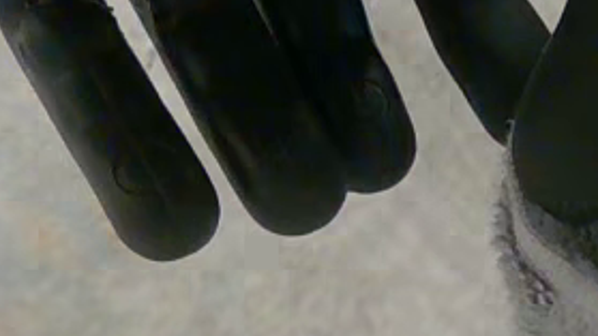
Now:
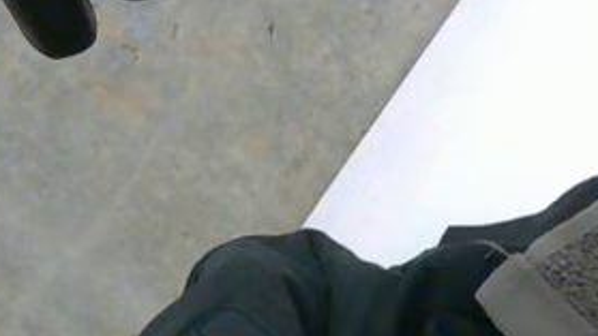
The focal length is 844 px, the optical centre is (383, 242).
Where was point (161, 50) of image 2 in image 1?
out of view
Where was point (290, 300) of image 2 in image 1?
out of view
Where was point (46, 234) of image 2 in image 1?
out of view
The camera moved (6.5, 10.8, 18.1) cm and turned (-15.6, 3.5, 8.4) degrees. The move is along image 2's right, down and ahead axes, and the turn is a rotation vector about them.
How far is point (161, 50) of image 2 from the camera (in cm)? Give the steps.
Same point in image 1: out of view, so can't triangulate
Depth ≈ 57.4 cm
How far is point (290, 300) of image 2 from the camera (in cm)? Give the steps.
Same point in image 1: out of view, so can't triangulate
Depth ≈ 26.5 cm
